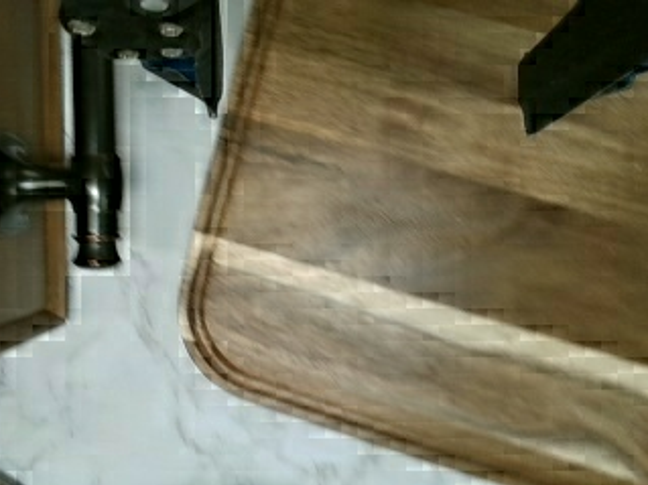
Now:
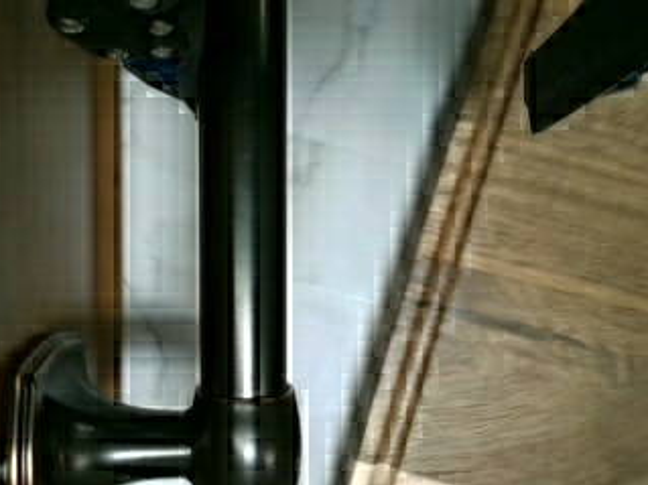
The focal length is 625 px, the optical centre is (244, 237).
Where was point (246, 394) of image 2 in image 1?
[92, 151]
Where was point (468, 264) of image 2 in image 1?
[255, 118]
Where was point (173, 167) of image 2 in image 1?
hidden
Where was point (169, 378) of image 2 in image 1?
hidden
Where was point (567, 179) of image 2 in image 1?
[312, 67]
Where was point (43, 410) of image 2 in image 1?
out of view
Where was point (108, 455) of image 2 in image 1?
[28, 176]
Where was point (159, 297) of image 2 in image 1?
hidden
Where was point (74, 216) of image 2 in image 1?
[25, 82]
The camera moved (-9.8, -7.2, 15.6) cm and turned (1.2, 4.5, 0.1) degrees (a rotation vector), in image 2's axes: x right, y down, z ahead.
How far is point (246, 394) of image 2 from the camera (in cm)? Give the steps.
Match in image 1: (92, 151)
Lens distortion: small
Corrected for the turn = (92, 151) rotated by (-1.2, -4.5, -0.1) degrees = (39, 163)
Shift in y = 163 - 394 = -231 px
Pixels from centre = 163 - 237 = -74 px
Depth = (focal length * move down - pixels from centre * move ahead) / shift = (625 * (-7.2) - (-74) * 15.6) / (-231) = (-4500 - (-1154.4)) / (-231) = -3345.6 / (-231) = 14.5 cm
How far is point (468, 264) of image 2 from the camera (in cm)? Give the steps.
Match in image 1: (255, 118)
Lens distortion: small
Corrected for the turn = (255, 118) rotated by (-1.2, -4.5, -0.1) degrees = (206, 131)
Shift in x = 206 - 468 = -262 px
Pixels from centre = 206 - 244 = -38 px
Depth = (focal length * move right - pixels from centre * move ahead) / shift = (625 * (-9.8) - (-38) * 15.6) / (-262) = (-6125 - (-592.8)) / (-262) = -5532.2 / (-262) = 21.1 cm
